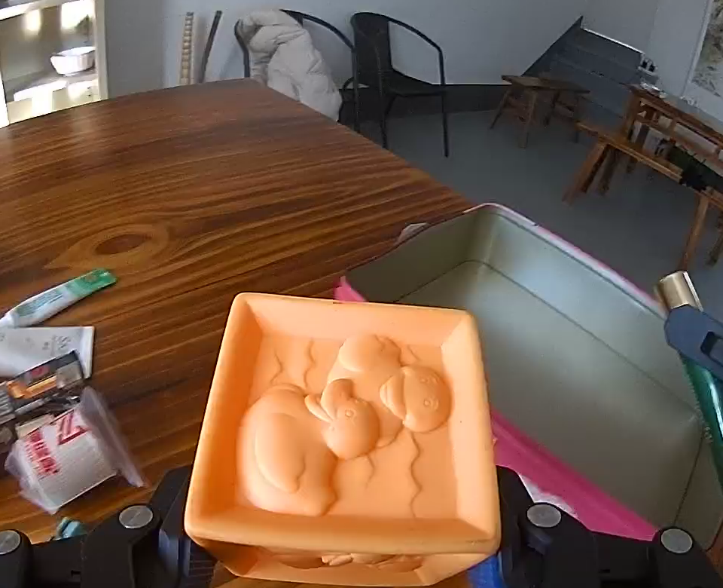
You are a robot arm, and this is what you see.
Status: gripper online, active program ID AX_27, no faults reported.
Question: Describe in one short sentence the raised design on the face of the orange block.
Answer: It shows two raised ducks with wavy lines around them.

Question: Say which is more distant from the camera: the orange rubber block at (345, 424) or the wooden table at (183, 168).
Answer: the wooden table

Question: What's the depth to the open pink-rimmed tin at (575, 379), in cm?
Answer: 29.7 cm

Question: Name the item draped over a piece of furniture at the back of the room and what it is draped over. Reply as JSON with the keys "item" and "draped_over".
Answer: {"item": "white puffy jacket", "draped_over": "black chair"}

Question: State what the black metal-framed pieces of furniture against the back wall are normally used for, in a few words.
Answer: Sitting on

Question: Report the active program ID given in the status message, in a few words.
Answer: AX_27

